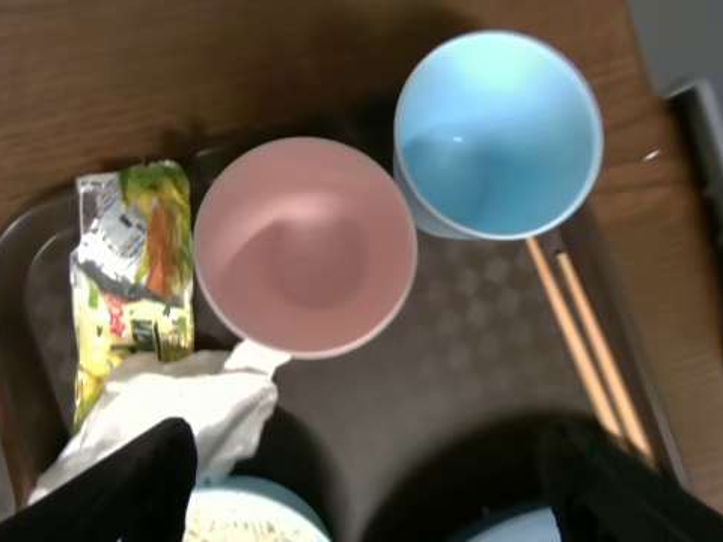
[request] So how far away from us is the light blue cup at pixel (x=497, y=113) in this picture?
[reply] ~0.207 m
[request] Straight-line distance, gripper fingertips to the pinkish cup at pixel (x=303, y=225)?
[reply] ~0.103 m
[request] Quick one: lateral offset from the jaws to the light blue cup at pixel (x=497, y=113)?
[reply] 0.053 m right
